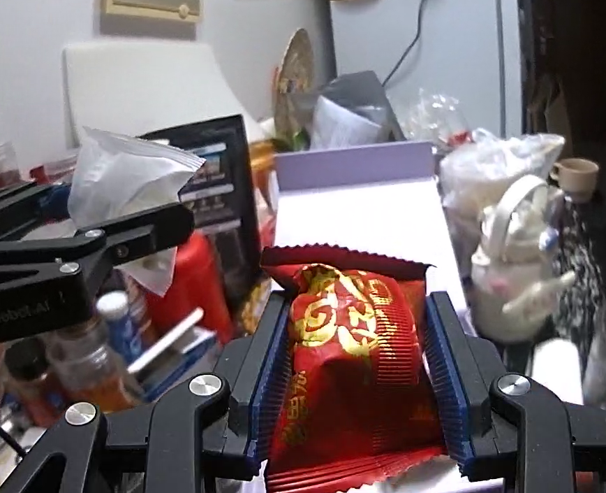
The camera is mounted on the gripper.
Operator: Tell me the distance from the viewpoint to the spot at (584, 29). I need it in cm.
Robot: 273 cm
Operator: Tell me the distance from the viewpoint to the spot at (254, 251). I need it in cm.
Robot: 60 cm
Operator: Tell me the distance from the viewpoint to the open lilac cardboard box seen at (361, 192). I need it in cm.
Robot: 59 cm
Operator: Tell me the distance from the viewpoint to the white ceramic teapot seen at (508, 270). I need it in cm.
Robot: 42 cm
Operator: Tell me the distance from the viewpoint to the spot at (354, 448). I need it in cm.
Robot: 10 cm
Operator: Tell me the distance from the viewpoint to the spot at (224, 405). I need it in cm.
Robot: 8 cm
